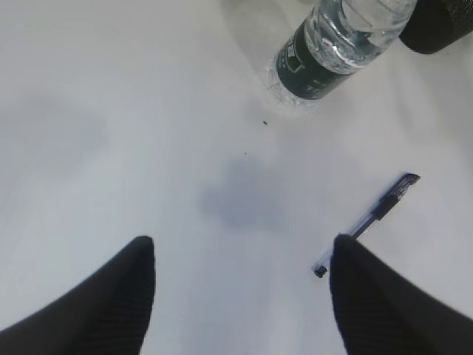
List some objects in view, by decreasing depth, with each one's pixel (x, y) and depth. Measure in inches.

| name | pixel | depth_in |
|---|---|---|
| black mesh cup | [434, 25] | 14.8 |
| black pen | [399, 188] | 14.4 |
| clear plastic water bottle | [338, 38] | 9.8 |

